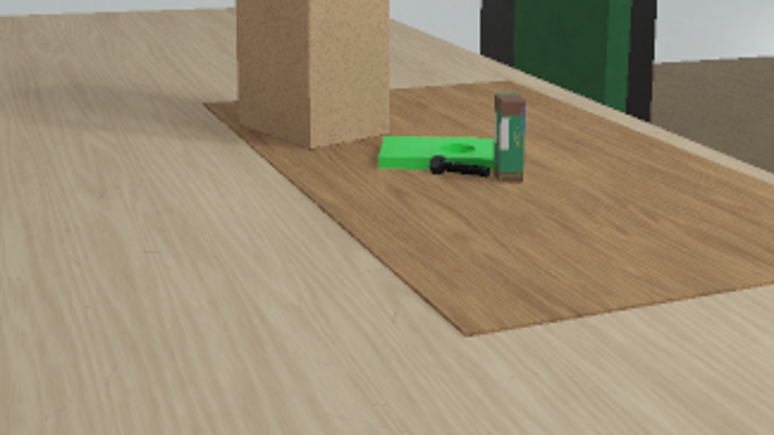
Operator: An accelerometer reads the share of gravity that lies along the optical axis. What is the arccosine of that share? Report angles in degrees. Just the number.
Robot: 72
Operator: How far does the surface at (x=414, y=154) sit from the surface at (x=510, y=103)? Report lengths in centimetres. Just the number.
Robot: 9.2
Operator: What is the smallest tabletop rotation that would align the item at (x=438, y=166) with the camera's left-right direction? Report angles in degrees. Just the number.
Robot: 29
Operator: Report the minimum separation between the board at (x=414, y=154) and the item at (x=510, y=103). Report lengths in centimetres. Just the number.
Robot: 0.8
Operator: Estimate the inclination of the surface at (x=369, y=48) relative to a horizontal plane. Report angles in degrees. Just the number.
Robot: 90
